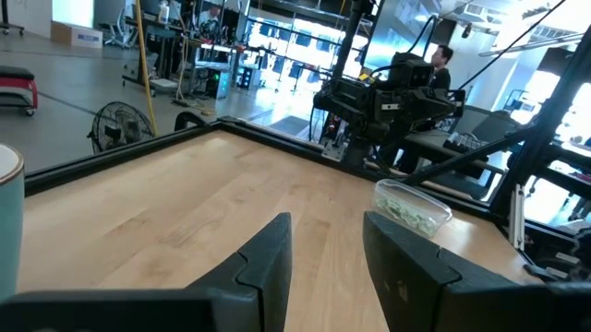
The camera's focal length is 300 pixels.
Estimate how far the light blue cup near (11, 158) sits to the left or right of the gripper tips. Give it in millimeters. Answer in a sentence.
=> Compared with the fingertips, the light blue cup near (11, 158) sits off to the side by 210 millimeters left.
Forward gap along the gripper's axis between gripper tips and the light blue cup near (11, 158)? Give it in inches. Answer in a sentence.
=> The light blue cup near (11, 158) lies ahead of the gripper tips, along the gripper axis, by 3.9 inches.
